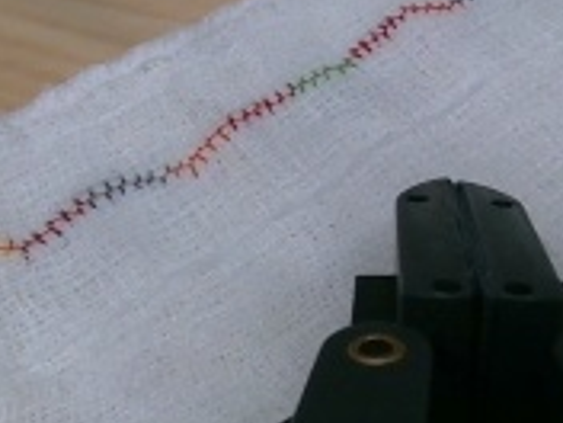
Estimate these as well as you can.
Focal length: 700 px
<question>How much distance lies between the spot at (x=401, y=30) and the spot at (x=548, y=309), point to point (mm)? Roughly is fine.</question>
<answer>Just about 90 mm.</answer>
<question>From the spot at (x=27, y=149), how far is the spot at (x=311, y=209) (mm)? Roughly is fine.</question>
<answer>Around 58 mm, point to point.</answer>
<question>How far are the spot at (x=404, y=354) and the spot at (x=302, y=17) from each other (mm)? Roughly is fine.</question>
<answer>approx 102 mm</answer>
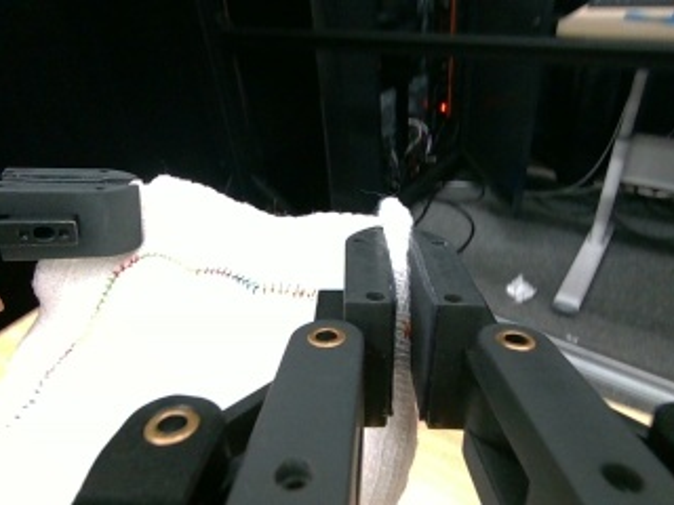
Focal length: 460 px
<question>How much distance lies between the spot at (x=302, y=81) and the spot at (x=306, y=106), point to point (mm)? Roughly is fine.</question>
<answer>Just about 75 mm.</answer>
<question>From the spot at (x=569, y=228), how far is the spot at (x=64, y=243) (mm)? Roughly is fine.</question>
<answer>Around 1687 mm, point to point.</answer>
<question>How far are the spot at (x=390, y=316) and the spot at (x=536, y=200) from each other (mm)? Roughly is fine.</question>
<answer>approx 1853 mm</answer>
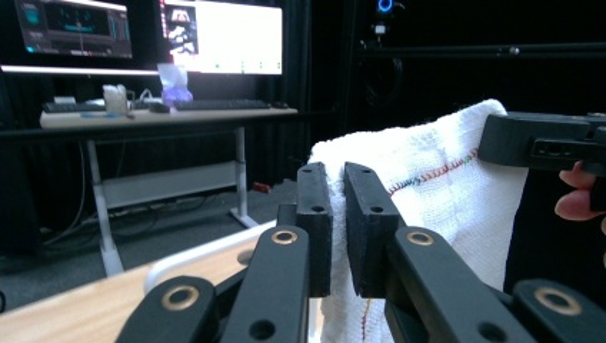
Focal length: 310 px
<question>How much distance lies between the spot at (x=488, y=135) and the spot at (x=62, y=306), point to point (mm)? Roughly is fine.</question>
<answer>Just about 528 mm.</answer>
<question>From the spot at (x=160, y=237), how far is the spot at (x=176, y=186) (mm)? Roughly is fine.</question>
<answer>Around 305 mm, point to point.</answer>
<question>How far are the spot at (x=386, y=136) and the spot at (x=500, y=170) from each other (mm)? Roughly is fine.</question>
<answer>approx 77 mm</answer>
